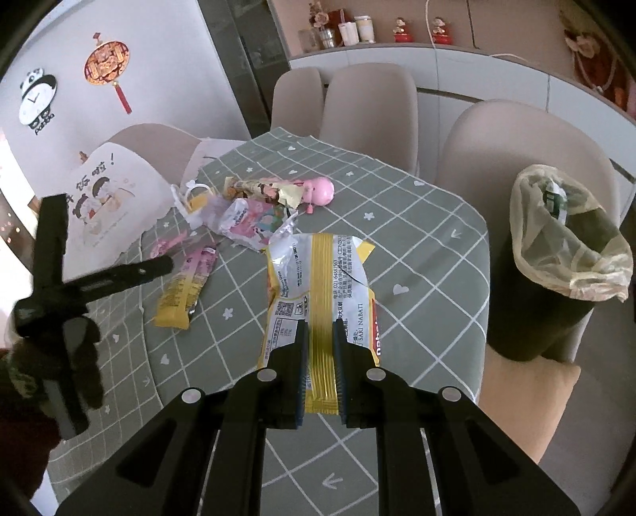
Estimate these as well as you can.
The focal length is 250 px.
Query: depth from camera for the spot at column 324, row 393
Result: Somewhere near 12.0 cm.
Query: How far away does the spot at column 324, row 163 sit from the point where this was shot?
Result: Its depth is about 39.9 cm.
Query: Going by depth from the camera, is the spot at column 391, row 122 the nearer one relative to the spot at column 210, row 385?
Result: no
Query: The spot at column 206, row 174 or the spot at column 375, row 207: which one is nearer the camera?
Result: The closer one is the spot at column 375, row 207.
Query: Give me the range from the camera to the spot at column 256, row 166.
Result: I'd say 45.6 cm.
